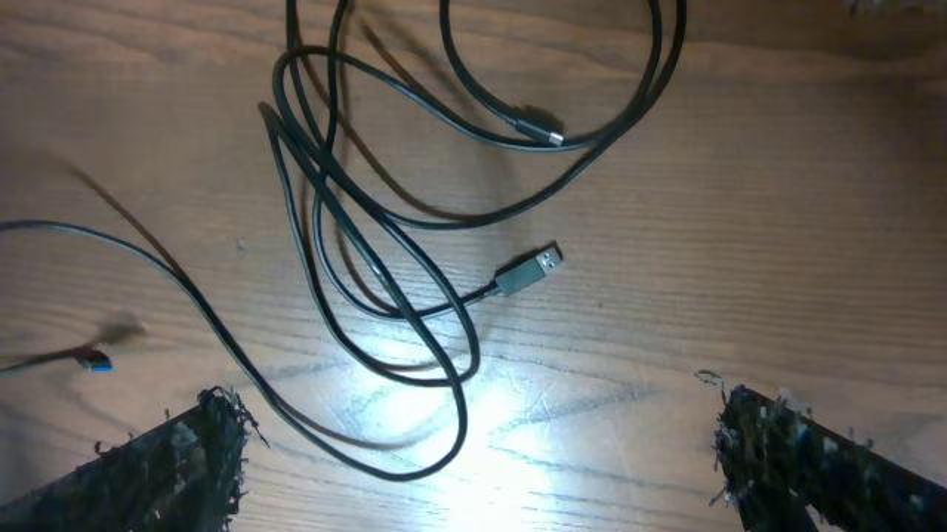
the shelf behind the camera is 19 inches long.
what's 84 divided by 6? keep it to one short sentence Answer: 84 divided by 6 is 14.
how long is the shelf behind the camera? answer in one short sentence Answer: the shelf is 19 inches long.
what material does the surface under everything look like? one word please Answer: wood
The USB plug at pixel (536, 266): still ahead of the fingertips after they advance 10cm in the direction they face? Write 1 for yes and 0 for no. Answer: 1
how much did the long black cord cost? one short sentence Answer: i can't tell what it cost from a photo.
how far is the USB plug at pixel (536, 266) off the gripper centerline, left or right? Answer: 3.8cm right, more or less.
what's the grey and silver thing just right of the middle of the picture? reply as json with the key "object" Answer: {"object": "usb plug"}
